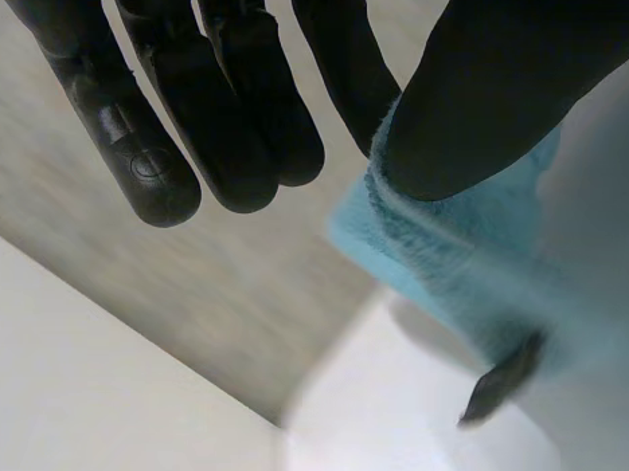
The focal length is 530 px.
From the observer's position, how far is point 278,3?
0.556 m

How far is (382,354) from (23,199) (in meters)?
0.423

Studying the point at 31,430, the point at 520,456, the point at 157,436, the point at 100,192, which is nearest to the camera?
the point at 520,456

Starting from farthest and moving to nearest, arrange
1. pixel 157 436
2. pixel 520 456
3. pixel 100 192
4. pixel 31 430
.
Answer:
pixel 100 192 → pixel 157 436 → pixel 31 430 → pixel 520 456

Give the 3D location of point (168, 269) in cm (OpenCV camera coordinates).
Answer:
(-16.7, 3.8, 60.4)

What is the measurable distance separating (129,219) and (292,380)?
0.883 ft

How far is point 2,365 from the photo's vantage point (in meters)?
0.431

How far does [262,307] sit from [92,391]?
0.210m

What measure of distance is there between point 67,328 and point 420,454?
364 mm

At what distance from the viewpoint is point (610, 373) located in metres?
0.281

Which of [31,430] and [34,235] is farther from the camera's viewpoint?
[34,235]

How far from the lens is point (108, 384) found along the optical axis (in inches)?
19.57

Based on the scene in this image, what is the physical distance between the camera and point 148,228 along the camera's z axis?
1.944 ft

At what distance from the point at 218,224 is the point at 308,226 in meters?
0.102

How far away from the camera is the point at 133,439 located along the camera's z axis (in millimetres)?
459

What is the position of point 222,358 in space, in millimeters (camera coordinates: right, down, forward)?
(-109, 146, 629)

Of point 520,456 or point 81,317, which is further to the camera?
point 81,317

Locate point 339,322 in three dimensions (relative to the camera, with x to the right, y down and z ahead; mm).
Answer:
(29, 103, 629)

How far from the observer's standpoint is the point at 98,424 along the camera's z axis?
1.466 feet

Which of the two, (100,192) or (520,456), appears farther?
(100,192)

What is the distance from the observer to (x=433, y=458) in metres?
0.360

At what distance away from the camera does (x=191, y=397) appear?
0.569 meters

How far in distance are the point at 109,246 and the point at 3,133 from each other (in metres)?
0.166
